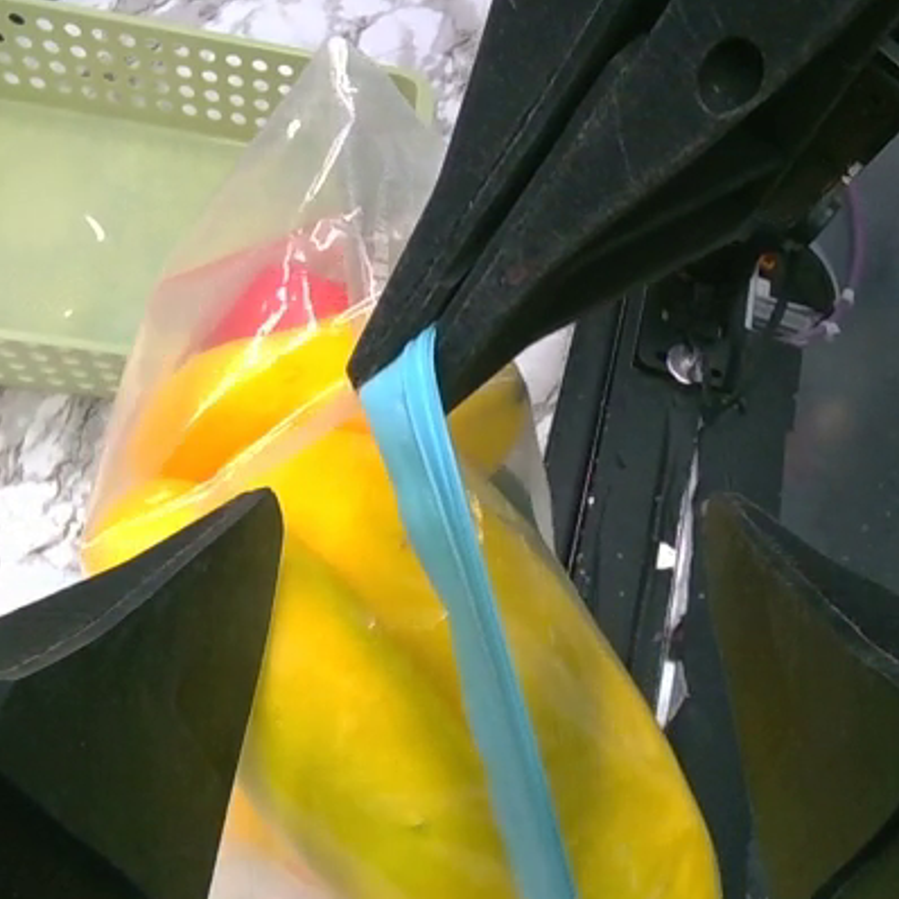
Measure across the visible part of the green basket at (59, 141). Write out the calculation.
True size ≈ 21.5 cm
Edge pixels: (1, 383), (72, 8)
Apparent size = √((72 − 1)² + (383 − 8)²) = 382 px
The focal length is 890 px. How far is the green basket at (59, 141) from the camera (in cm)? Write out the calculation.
Depth = focal length × true size ÷ apparent size = 890 × 21.5 ÷ 382 = 50.1 cm
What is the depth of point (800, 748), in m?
0.098
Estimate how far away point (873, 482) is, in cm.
58.4
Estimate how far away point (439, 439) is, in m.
0.138
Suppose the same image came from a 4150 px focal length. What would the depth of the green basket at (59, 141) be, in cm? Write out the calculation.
Depth = focal length × true size ÷ apparent size = 4150 × 21.5 ÷ 382 = 233.6 cm
